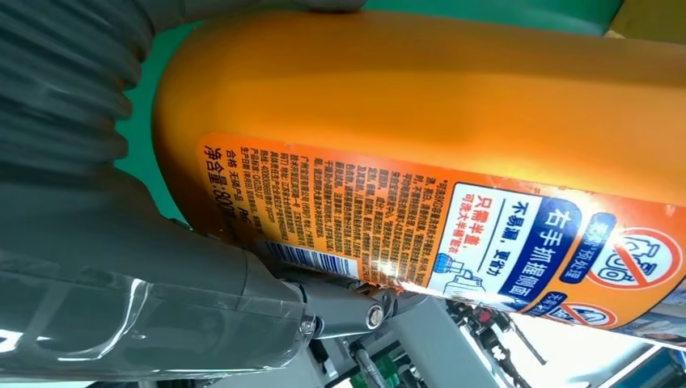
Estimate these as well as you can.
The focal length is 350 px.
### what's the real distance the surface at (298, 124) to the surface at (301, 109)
0.4 cm

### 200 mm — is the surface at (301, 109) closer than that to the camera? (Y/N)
Y

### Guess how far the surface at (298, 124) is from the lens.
8.3 cm

